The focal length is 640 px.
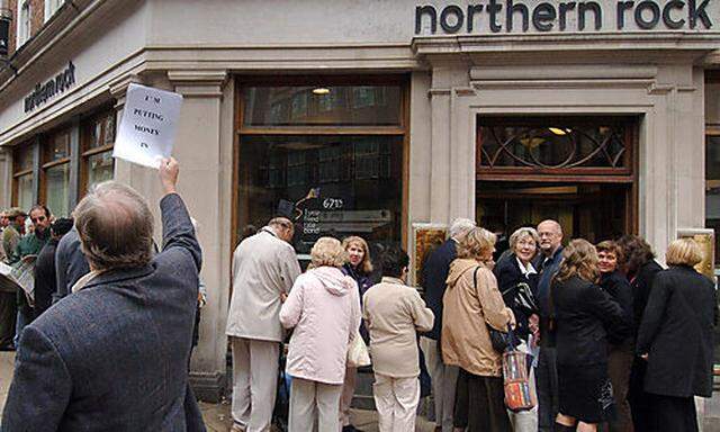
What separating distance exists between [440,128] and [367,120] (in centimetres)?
93

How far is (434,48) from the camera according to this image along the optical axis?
6773 mm

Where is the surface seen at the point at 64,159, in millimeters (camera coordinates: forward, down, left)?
(10930, -968, 5030)

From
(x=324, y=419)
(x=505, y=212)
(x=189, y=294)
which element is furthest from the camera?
(x=505, y=212)

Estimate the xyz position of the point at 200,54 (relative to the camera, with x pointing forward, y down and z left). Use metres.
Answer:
(7.32, -1.84, 1.82)

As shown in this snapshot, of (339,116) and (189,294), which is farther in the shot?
(339,116)

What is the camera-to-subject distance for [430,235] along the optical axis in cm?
686

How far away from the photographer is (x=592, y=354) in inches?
194

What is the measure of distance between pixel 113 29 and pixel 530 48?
535 centimetres

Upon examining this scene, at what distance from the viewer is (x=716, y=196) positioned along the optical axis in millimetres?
7004

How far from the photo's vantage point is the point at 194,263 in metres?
2.22

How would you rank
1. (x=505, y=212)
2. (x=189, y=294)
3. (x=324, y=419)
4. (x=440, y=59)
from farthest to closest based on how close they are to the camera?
1. (x=505, y=212)
2. (x=440, y=59)
3. (x=324, y=419)
4. (x=189, y=294)

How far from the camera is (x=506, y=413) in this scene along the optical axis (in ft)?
17.0

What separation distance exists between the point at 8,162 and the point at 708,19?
13.5 metres

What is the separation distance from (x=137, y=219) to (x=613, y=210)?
6.81m

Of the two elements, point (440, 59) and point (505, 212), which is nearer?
point (440, 59)

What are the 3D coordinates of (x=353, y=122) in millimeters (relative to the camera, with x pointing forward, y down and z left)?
(7465, -1093, 72)

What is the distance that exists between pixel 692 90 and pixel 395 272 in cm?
387

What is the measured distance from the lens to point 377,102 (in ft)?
24.5

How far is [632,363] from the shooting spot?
18.0 ft

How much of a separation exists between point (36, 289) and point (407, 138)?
417 centimetres

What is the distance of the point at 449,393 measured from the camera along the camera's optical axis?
19.2 feet

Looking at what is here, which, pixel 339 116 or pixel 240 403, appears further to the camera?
pixel 339 116
